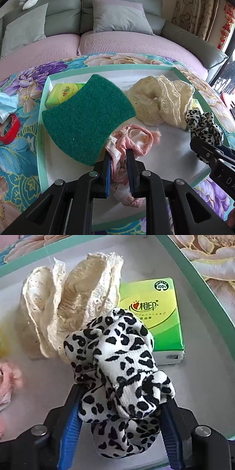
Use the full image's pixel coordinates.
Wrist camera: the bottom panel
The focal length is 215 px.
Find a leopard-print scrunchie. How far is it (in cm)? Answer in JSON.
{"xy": [117, 363], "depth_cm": 9.5}
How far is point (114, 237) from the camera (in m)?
0.23
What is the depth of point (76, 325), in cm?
13.3
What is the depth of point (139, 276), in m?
0.20
